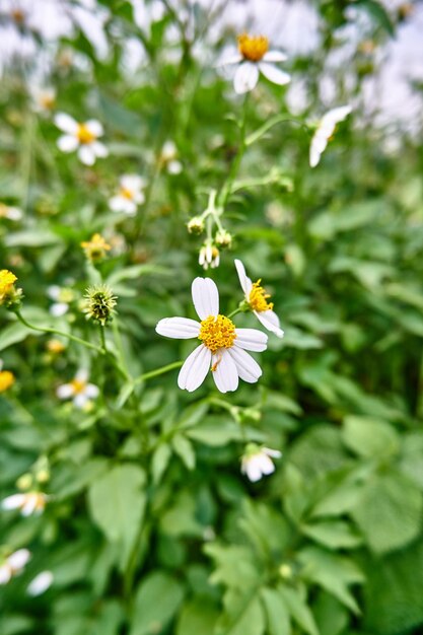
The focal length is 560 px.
Please report the distance between the lens and the white daisy flower seen at (214, 343). Report lengths in inches. Number only. 6.0
Please report the distance between the lens and the drooping white petal seen at (195, 368). Report lengths in inches. Number only. 5.9
Please report the distance between the lens and the green leaf seen at (119, 504). Report lengths in inches. Number only. 7.7
Please report the distance between the lens and the yellow disc floret seen at (217, 333). Report lengths in inches. Number only. 6.0
Please report the distance between the lens and the green stem seen at (59, 333). Report lengths in inches. Number only. 6.2
Please report the distance between the lens and pixel (153, 91). Report lengths in inches. Number only. 10.3
At what distance from the camera does pixel (81, 523) appear in inches? Number only. 9.1
